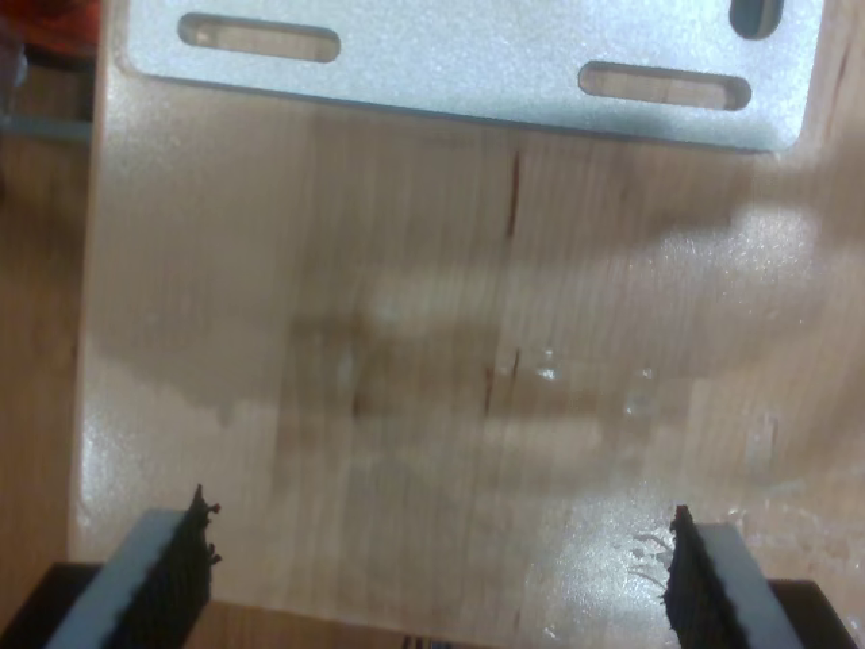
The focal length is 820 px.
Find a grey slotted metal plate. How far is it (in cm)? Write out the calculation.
Pixel: (473, 61)
Endpoints: (153, 76), (810, 76)
Size in pixels = 810 − 153 = 657 px
Real size ≈ 12.8 cm
Depth = focal length × real size ÷ size in pixels = 820 × 12.8 ÷ 657 = 16.0 cm
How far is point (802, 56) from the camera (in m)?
0.154
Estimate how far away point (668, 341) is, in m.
0.169
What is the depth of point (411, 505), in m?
0.180
